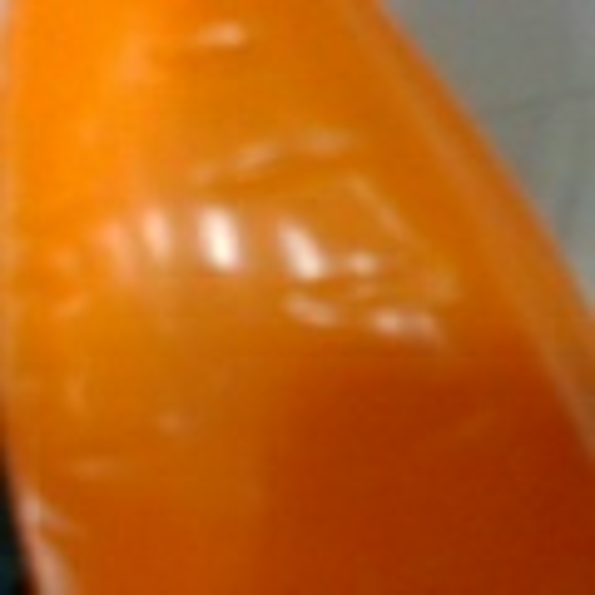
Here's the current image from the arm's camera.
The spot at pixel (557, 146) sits 7.2cm from the camera.
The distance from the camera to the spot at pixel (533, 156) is 7.2cm.
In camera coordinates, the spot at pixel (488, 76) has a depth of 7.0cm.
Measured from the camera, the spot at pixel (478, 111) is 7.1cm away.
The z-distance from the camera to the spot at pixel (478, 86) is 7.0cm.
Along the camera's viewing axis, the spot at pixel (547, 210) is 7.4cm out.
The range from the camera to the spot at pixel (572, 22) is 6.8cm.
